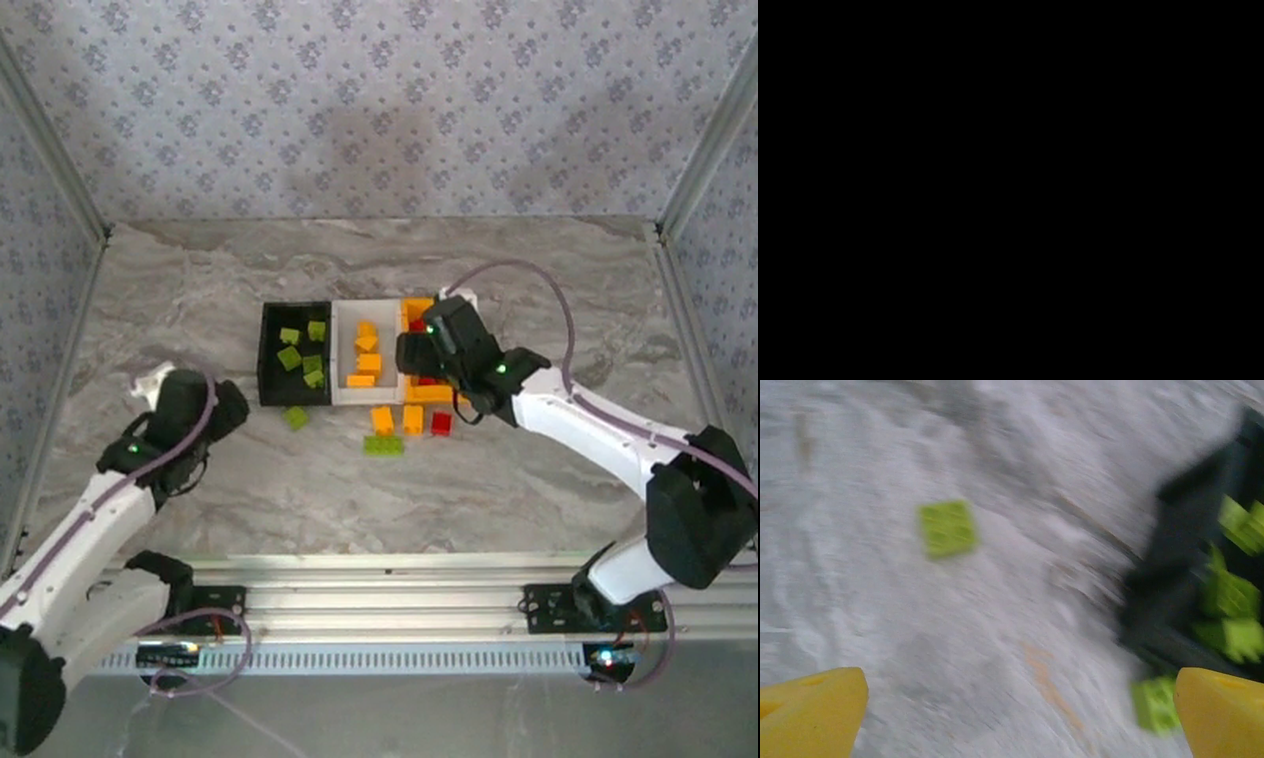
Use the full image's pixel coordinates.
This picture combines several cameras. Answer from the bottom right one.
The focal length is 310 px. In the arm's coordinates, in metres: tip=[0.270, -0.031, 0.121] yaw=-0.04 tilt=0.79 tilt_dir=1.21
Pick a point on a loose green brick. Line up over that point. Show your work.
Loose green brick: pixel (947, 526)
Going straight down, the gripper lands at: (968, 674)
Gap right in the picture ~ -0.020 m
Gap up in the picture ~ 0.087 m
Picture right, in the arm's axes = (cos(yaw), sin(yaw)) = (cos(-0.04), sin(-0.04)) = (0.999, -0.040)
Picture up, in the arm's axes = (-sin(yaw), cos(yaw)) = (0.040, 0.999)
Move = gap right * picture right + gap up * picture up = -0.020 * (0.999, -0.040) + 0.087 * (0.040, 0.999) = (-0.017, 0.088) m
New position = tip + move = (0.270, -0.031) + (-0.017, 0.088) = (0.253, 0.057) m
Length of the move = sqrt((-0.017)**2 + 0.088**2) = 0.090 m
Lined up already (within 0.02 m)? 0.090 >= 0.02, so no
